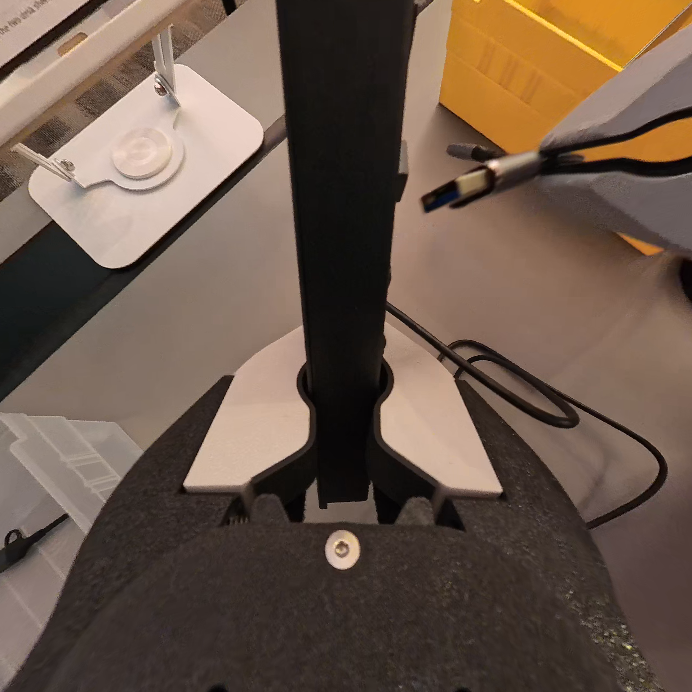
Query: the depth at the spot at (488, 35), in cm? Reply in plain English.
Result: The range from the camera to the spot at (488, 35) is 23.6 centimeters.
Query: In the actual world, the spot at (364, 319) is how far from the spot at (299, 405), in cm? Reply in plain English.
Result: Straight-line distance, the spot at (364, 319) to the spot at (299, 405): 3.2 centimeters.
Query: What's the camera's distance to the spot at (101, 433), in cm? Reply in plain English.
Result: The spot at (101, 433) has a depth from the camera of 23.3 centimeters.
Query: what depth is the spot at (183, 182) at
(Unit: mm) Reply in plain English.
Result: Measured from the camera, the spot at (183, 182) is 306 millimeters away.
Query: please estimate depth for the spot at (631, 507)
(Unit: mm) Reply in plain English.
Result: The spot at (631, 507) lies at roughly 222 millimeters from the camera.
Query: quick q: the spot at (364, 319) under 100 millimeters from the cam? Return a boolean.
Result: True
